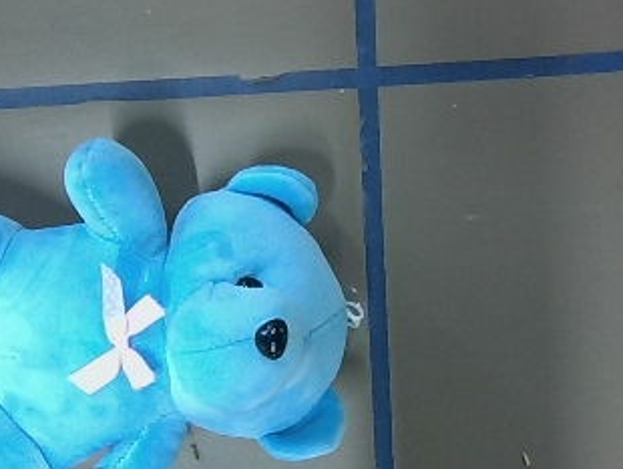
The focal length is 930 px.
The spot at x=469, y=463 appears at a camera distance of 49cm.
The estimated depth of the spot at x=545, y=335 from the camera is 48cm.
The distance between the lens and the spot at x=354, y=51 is 46cm.
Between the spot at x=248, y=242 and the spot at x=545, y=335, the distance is 17cm.
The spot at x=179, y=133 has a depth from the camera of 47cm.
